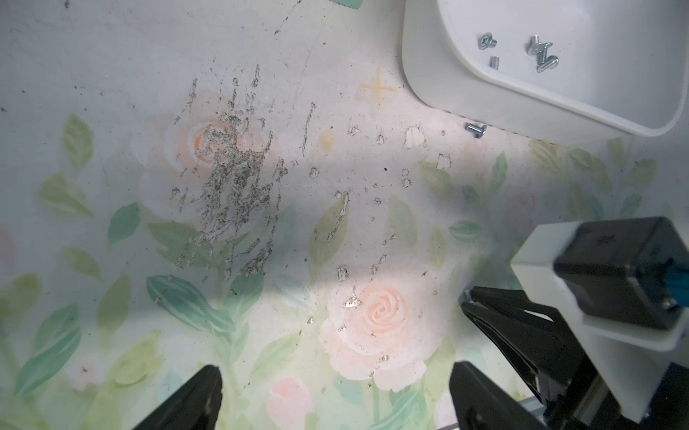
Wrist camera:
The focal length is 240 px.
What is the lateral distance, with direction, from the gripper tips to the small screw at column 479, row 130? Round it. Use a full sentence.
The lateral move that lines the hand up with the small screw at column 479, row 130 is 13 cm right.
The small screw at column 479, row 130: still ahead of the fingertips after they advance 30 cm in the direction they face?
no
